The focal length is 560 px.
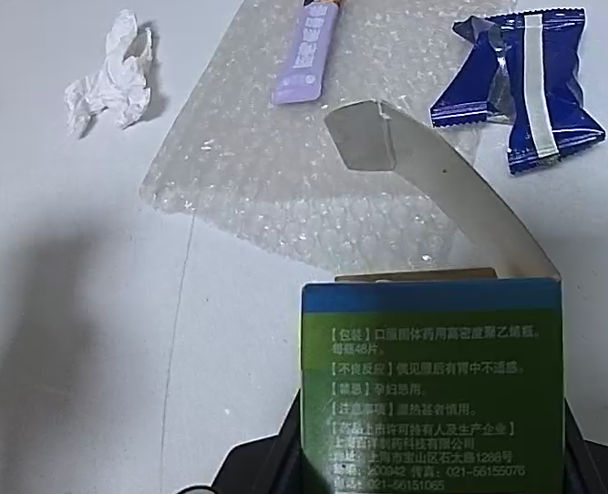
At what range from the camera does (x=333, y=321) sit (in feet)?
0.322

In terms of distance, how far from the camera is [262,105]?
12.29 inches

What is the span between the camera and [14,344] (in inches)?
12.33

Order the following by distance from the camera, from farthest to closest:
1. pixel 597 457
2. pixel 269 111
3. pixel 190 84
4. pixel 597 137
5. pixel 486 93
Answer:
pixel 190 84 > pixel 269 111 > pixel 486 93 > pixel 597 137 > pixel 597 457

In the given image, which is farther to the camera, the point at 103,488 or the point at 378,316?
the point at 103,488

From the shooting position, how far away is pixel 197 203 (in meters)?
0.301

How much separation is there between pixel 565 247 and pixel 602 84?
0.320 ft

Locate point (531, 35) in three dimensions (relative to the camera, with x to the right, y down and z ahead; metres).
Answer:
(0.107, -0.106, 0.246)

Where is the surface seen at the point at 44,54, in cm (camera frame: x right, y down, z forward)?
(-24.4, -17.0, 45.3)

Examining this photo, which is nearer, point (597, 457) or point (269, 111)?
point (597, 457)

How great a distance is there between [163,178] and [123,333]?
91mm

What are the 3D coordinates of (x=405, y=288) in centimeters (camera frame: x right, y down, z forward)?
(1.7, 0.7, 9.5)

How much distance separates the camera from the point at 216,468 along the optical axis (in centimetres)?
23.6

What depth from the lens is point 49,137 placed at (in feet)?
1.270

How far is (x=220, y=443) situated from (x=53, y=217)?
0.643ft

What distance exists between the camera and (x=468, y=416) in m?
0.087

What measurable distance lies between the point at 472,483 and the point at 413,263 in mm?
163

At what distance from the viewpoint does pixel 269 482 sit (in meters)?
0.085

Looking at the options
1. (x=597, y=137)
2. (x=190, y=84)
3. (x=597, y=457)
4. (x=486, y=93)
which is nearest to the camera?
(x=597, y=457)

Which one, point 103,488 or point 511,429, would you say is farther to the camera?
point 103,488

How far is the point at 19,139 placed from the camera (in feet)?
1.327

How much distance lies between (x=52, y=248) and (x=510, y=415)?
31.6 cm

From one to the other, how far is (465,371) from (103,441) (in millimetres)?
230
